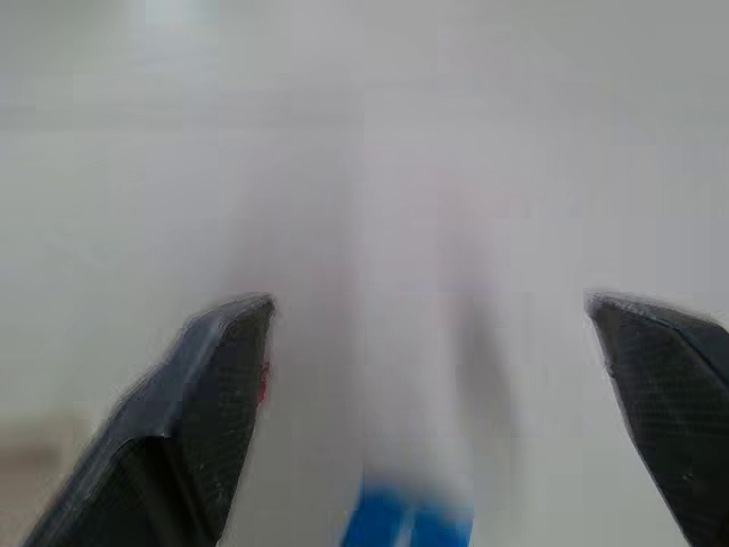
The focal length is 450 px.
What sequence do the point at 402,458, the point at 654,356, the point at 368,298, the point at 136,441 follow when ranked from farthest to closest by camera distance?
the point at 368,298
the point at 402,458
the point at 654,356
the point at 136,441

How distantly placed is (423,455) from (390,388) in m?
0.024

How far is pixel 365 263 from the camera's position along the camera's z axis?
17.8cm

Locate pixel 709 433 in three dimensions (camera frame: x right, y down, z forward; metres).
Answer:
(0.050, 0.023, 0.063)

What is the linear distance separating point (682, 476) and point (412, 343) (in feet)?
0.318

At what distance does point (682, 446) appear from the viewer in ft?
0.224

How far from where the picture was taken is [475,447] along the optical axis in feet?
0.459

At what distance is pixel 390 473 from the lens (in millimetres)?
136

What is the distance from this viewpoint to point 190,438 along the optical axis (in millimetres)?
60

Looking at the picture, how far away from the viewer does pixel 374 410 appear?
147 mm

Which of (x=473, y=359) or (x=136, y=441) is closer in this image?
(x=136, y=441)

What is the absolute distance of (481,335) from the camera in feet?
0.524

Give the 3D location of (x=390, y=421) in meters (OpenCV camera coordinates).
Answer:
(0.010, 0.048, 0.145)

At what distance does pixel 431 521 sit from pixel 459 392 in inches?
1.60

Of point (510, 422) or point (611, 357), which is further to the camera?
point (510, 422)

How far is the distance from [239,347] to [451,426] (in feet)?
0.299

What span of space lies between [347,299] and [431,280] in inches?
1.28

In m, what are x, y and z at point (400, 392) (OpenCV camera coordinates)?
(0.014, 0.040, 0.151)

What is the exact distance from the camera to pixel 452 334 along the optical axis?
0.528 ft

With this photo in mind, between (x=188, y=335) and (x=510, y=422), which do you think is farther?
(x=510, y=422)

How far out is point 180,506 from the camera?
0.061 m

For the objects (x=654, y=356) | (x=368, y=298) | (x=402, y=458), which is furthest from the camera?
(x=368, y=298)

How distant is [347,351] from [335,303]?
0.064ft
